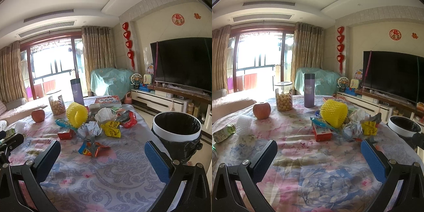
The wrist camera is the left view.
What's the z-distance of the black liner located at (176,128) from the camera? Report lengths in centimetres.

roughly 34.9 cm

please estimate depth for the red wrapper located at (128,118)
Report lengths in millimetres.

roughly 322 mm

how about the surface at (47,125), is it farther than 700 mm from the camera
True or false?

false

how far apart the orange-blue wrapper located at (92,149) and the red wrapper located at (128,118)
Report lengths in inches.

roughly 6.0 in

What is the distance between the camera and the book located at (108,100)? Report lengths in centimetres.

roughly 60.1 cm

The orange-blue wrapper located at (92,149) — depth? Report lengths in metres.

roughly 0.233 m

